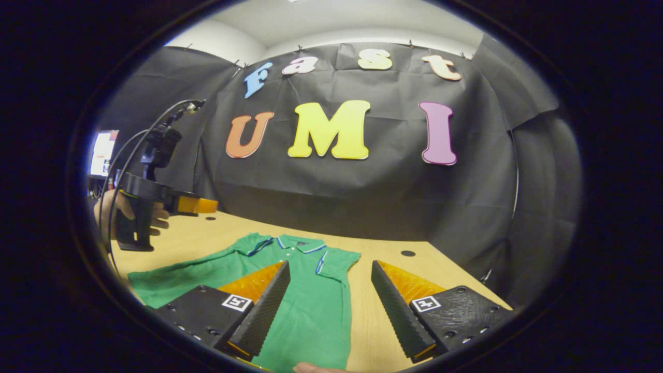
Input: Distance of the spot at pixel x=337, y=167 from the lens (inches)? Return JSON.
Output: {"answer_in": 25}
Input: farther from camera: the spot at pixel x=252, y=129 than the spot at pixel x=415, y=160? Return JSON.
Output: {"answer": true}
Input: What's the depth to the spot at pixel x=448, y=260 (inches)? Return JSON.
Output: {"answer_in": 16}
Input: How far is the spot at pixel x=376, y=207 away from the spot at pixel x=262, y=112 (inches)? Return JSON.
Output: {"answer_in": 32}
